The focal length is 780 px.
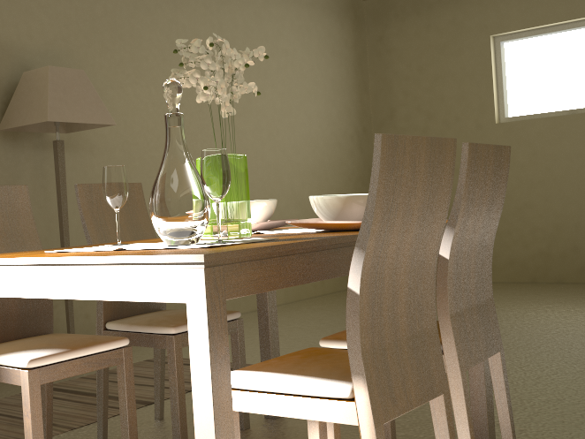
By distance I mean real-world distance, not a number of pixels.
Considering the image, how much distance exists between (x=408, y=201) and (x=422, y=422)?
5.11ft

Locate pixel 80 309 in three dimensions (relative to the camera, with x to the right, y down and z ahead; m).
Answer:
(-1.41, 0.60, 5.21)

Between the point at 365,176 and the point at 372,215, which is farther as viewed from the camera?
the point at 365,176

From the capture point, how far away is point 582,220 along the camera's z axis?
23.2 ft

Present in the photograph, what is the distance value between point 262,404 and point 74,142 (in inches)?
148

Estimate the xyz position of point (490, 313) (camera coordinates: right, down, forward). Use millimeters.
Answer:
(603, 286, 2399)

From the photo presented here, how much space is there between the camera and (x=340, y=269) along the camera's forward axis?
2.00 metres

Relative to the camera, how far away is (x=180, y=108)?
6.03m

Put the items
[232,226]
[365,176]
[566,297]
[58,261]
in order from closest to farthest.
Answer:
[58,261] → [232,226] → [566,297] → [365,176]

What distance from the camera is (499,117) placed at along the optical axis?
7.57m

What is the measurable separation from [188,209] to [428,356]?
2.25ft

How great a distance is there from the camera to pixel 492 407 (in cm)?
272

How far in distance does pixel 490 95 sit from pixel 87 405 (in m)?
5.21

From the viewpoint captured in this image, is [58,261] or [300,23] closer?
[58,261]

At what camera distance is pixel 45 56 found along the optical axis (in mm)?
5067

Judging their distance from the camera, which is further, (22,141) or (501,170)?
(22,141)

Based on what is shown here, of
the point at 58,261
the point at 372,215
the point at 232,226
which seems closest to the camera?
the point at 372,215

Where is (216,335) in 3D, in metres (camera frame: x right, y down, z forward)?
(-0.16, 0.24, 1.62)

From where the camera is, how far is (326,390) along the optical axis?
1751 millimetres

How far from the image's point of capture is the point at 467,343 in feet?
7.28

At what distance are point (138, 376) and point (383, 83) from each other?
16.1ft

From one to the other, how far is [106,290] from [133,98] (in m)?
4.07

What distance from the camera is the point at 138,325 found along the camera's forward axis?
2.92m
